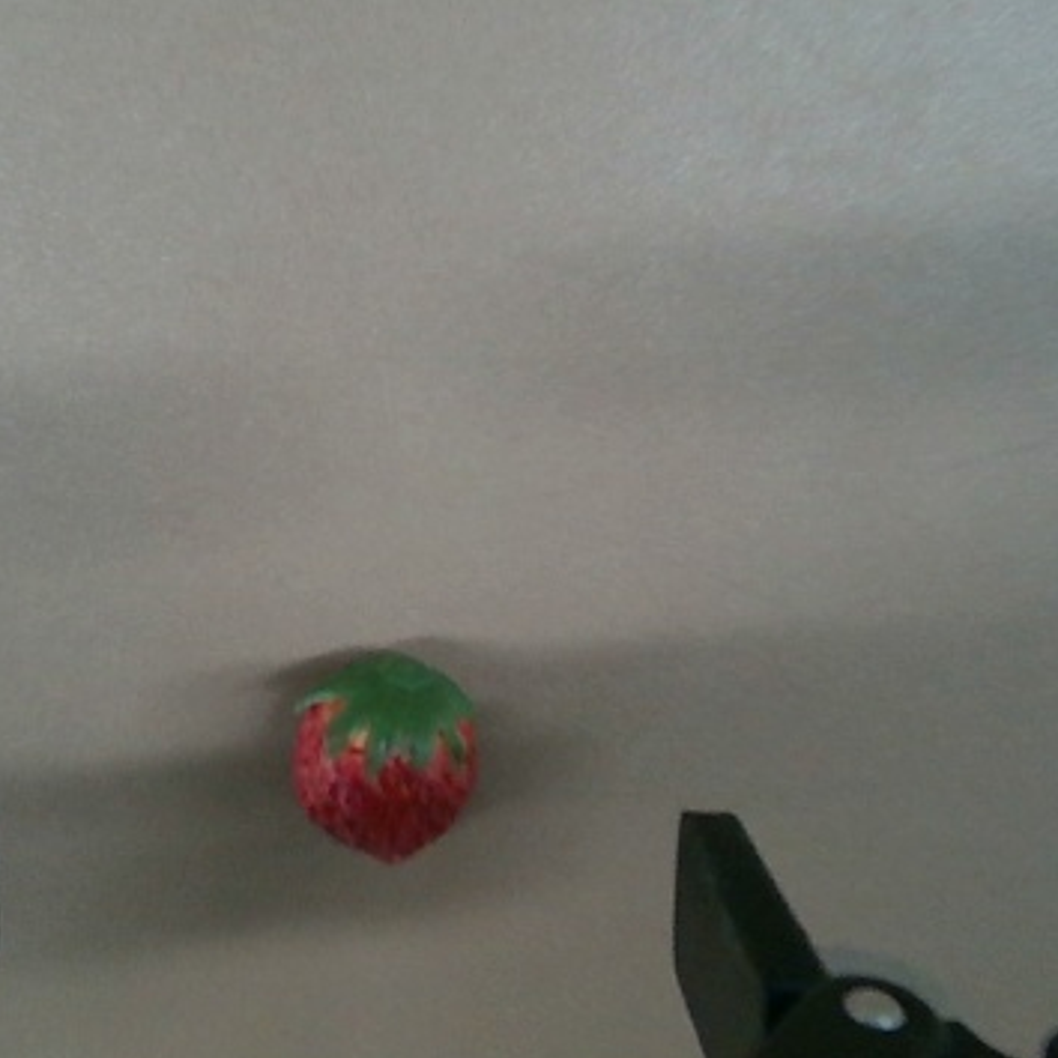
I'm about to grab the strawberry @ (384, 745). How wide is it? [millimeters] 32 millimeters
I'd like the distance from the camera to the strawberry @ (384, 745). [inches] 7.4 inches
